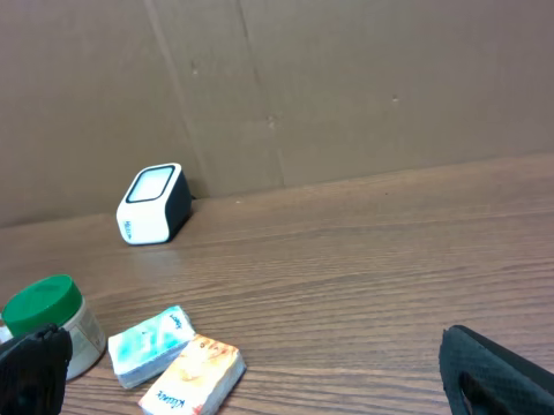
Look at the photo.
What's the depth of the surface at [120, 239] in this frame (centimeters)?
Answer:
roughly 62.9 cm
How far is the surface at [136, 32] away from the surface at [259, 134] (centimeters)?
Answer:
roughly 25.3 cm
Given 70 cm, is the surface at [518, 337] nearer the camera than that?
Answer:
yes
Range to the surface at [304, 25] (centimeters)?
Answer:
roughly 53.5 cm
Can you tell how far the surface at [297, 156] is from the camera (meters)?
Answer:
roughly 0.632 m
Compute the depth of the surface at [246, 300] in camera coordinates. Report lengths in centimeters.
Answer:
roughly 40.8 cm
